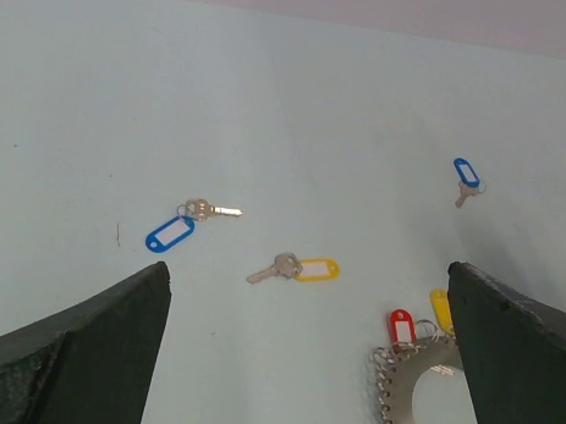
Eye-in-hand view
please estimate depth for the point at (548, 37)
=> Approximately 802mm.
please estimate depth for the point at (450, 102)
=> Approximately 673mm.
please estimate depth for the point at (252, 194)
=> Approximately 489mm.
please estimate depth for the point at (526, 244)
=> Approximately 540mm.
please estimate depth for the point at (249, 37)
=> Approximately 646mm.
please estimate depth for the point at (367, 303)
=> Approximately 444mm.
